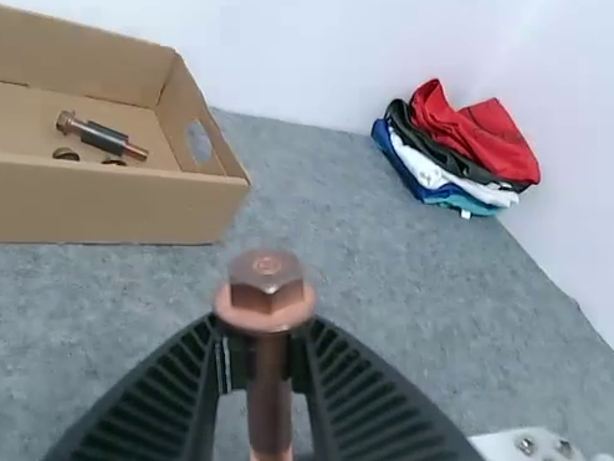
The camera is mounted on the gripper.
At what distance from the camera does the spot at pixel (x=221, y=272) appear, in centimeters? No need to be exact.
44 centimeters
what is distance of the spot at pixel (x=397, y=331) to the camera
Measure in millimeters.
508 millimeters
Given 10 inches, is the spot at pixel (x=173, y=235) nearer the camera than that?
No
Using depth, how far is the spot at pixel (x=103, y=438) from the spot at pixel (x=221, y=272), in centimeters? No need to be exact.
35 centimeters
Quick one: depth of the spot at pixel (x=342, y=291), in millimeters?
506 millimeters
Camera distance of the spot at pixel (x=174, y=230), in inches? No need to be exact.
17 inches
